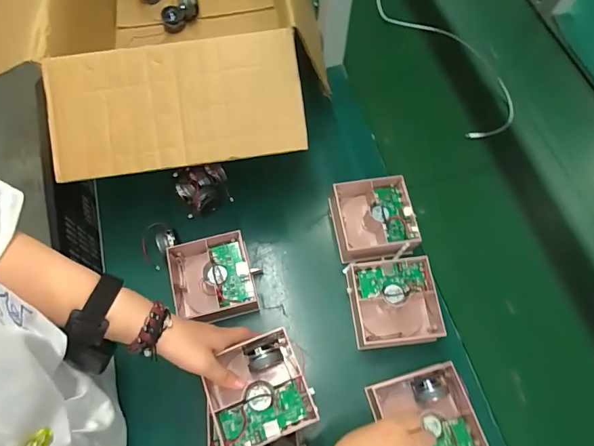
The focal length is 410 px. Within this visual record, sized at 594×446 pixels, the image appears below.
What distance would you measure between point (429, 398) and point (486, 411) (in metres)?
0.099

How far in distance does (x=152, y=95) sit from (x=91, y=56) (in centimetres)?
8.7

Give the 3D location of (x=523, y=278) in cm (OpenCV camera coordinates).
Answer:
(32.4, 8.0, 59.2)

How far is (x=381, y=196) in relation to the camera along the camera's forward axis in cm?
57.1

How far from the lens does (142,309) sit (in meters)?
0.394

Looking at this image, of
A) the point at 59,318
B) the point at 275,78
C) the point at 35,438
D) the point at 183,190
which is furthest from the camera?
the point at 183,190

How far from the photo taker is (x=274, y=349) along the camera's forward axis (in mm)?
439

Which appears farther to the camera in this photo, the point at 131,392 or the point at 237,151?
the point at 131,392

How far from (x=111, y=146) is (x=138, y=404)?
357mm

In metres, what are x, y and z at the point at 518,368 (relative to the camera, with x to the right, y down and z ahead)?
(0.309, 0.203, 0.576)

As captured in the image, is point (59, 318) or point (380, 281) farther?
point (380, 281)

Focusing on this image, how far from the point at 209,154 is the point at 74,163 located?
15.5 centimetres

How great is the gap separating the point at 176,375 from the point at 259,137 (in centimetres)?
36.3

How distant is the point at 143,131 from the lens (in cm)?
46.5

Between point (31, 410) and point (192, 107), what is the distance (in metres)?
0.326

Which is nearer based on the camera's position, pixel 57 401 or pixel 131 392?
pixel 57 401

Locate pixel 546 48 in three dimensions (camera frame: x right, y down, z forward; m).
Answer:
(0.470, -0.330, 0.780)

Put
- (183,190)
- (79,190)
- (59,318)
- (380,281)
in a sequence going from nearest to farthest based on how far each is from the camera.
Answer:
(59,318)
(380,281)
(183,190)
(79,190)

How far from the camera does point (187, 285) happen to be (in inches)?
21.82

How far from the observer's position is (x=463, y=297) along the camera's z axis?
0.605 metres

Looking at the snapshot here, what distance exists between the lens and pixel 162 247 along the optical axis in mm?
556

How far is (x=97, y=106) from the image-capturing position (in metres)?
0.472

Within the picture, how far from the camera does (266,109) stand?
0.465m
